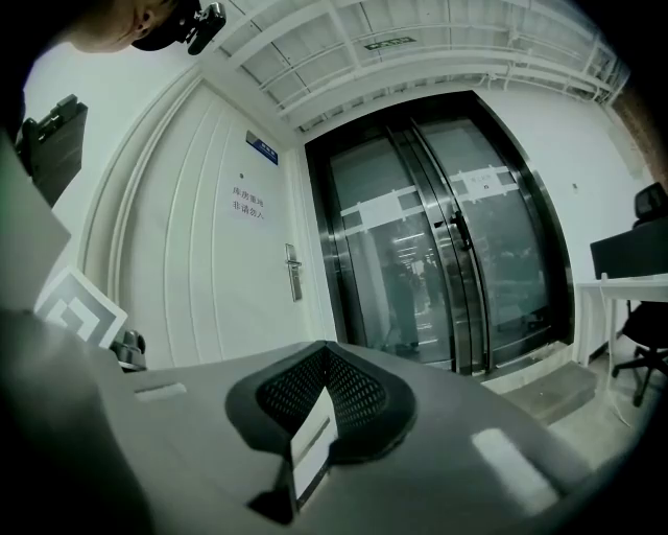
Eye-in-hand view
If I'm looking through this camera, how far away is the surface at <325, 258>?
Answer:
The camera is 122.3 cm from the surface at <325, 258>.
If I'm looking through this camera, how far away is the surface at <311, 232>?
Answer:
The camera is 113.6 cm from the surface at <311, 232>.
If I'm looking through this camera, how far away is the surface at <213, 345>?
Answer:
The camera is 41.1 cm from the surface at <213, 345>.
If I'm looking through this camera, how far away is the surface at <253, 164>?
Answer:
The camera is 75.1 cm from the surface at <253, 164>.
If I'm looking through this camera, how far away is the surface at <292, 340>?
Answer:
The camera is 75.7 cm from the surface at <292, 340>.
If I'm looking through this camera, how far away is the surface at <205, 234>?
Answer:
The camera is 47.2 cm from the surface at <205, 234>.
